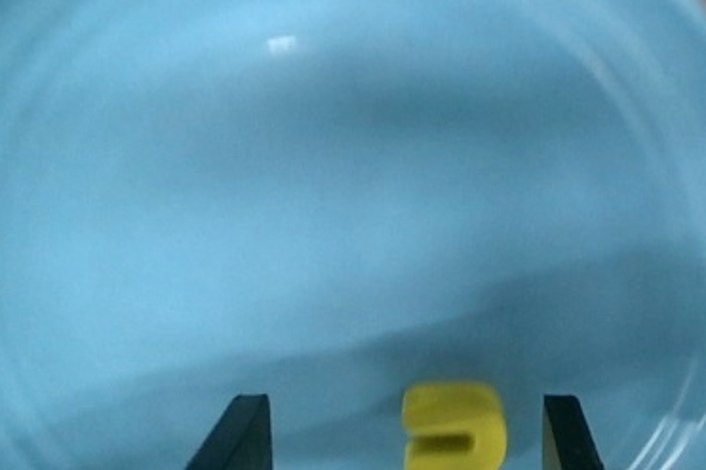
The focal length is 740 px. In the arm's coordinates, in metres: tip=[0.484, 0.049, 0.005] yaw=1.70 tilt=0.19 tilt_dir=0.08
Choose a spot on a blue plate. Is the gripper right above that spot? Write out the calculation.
Blue plate: pixel (316, 113)
Going straight down, the gripper lands at: (406, 418)
Gap right in the picture ≈ -0.016 m
Gap up in the picture ≈ 0.070 m
Picture right, in the arm's axes = (cos(yaw), sin(yaw)) = (cos(1.70), sin(1.70)) = (-0.129, 0.992)
Picture up, in the arm's axes = (-sin(yaw), cos(yaw)) = (-0.992, -0.129)
Move = gap right * picture right + gap up * picture up = -0.016 * (-0.129, 0.992) + 0.070 * (-0.992, -0.129) = (-0.067, -0.025) m
Goal = tip + move = (0.484, 0.049) + (-0.067, -0.025) = (0.417, 0.024) m
Length of the move = sqrt((-0.067)^2 + (-0.025)^2) = 0.072 m
Lined up (within 0.02 m)? 0.072 >= 0.02, so no
